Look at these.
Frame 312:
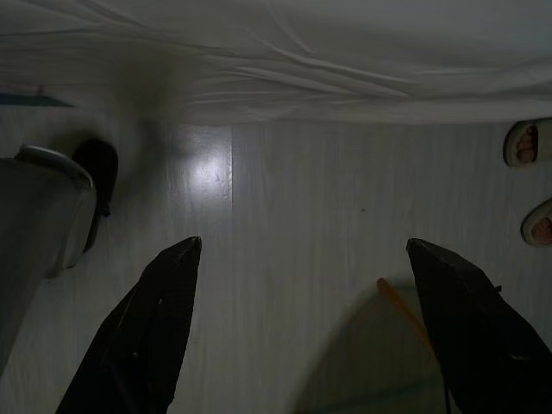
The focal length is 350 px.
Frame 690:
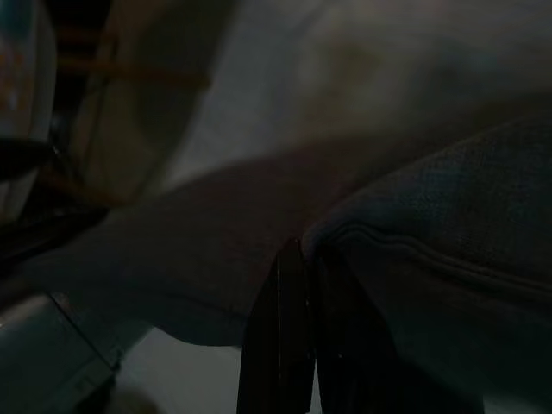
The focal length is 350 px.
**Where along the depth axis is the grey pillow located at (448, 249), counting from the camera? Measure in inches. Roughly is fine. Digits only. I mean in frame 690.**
4

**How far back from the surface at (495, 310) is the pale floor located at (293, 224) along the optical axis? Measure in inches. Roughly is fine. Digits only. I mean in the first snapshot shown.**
24

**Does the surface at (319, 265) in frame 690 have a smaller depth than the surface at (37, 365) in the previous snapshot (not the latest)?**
yes

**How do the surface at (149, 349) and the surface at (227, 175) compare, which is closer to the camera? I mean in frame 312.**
surface at (149, 349)

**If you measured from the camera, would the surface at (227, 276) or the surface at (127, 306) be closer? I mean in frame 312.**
surface at (127, 306)

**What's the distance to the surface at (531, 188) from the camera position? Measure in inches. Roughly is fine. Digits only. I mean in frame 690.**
4

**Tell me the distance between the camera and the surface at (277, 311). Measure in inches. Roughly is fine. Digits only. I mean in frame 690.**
3

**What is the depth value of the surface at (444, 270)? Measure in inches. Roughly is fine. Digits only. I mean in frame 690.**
4

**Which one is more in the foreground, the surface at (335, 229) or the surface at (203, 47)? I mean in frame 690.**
surface at (335, 229)

